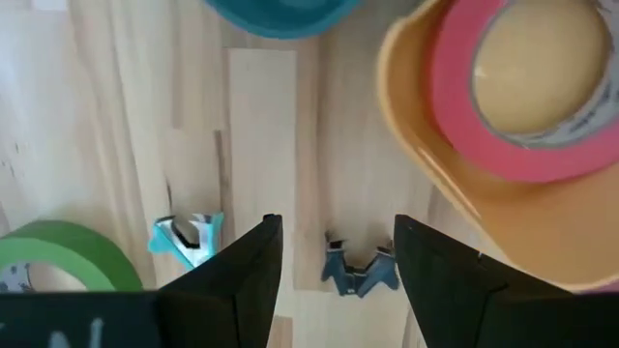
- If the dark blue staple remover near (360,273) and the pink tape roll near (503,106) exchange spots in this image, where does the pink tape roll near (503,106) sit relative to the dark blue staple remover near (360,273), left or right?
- left
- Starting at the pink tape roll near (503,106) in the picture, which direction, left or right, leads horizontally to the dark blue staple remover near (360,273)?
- left
